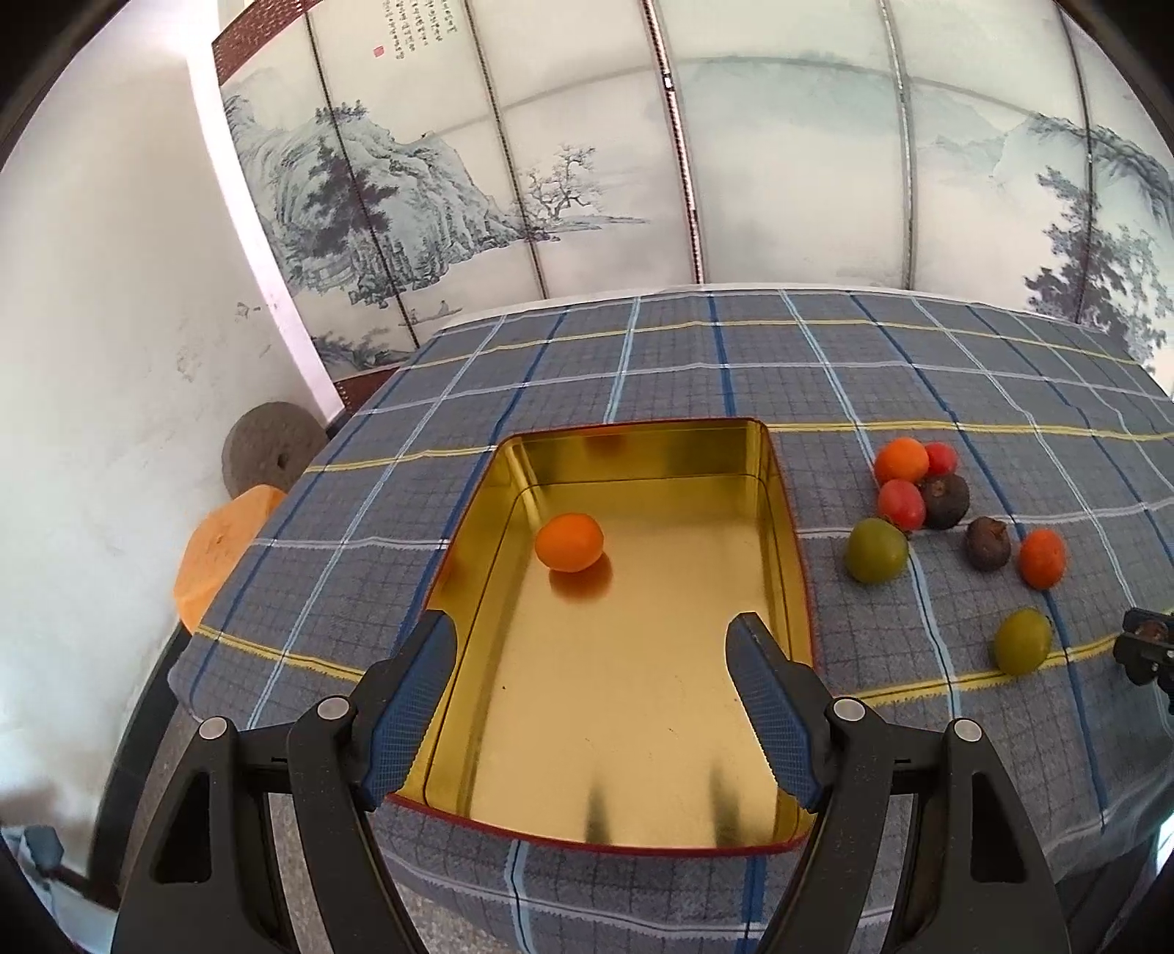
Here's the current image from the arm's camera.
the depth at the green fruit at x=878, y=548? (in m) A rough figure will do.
0.20 metres
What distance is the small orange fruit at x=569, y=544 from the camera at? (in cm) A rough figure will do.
25 centimetres
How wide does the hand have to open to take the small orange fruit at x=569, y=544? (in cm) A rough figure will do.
4 centimetres
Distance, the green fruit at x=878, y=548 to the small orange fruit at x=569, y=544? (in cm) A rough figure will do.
17 centimetres
